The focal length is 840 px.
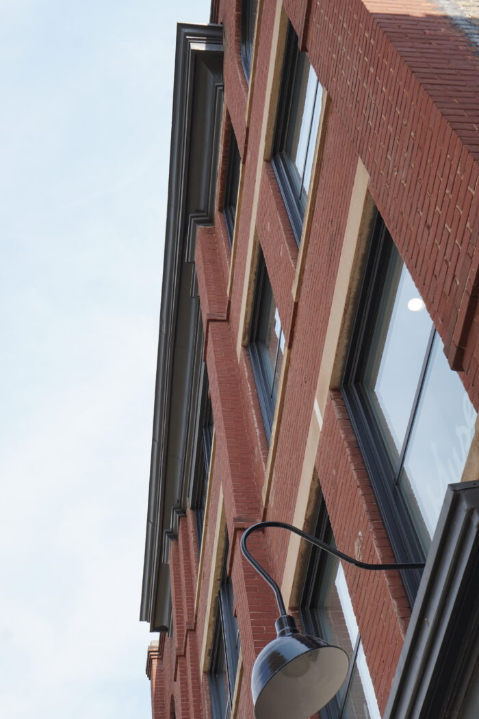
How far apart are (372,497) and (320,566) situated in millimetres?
2266

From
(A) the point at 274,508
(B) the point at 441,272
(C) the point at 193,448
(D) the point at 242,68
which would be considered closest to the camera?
(B) the point at 441,272

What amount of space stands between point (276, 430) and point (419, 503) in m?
3.92

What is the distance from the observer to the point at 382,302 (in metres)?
7.11

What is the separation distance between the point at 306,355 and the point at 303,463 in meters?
1.13

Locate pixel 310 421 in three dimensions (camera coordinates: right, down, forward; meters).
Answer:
(0.71, 0.62, 8.45)

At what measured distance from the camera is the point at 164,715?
22.6 metres

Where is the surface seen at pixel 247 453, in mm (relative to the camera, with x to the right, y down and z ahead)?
(115, 1379, 12367)

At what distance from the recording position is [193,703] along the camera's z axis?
1580 centimetres

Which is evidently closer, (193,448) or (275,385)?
(275,385)

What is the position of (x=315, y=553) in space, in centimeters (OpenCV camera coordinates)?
(78, 197, 858)

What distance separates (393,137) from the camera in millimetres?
5914

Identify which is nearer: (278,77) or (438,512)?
(438,512)

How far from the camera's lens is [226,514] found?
12.6 meters

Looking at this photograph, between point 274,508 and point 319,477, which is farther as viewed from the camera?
point 274,508

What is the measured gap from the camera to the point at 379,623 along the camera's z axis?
6.16 meters

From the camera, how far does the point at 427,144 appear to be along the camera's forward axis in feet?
17.5

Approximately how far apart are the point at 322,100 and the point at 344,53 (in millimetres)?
1909

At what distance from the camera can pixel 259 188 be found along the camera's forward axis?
11.8 m

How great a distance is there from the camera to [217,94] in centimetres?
1552

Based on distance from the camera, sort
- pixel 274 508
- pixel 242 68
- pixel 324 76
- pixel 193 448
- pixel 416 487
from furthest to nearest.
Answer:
1. pixel 193 448
2. pixel 242 68
3. pixel 274 508
4. pixel 324 76
5. pixel 416 487

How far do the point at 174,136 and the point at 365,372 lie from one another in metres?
9.98

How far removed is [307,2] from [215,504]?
8747 mm
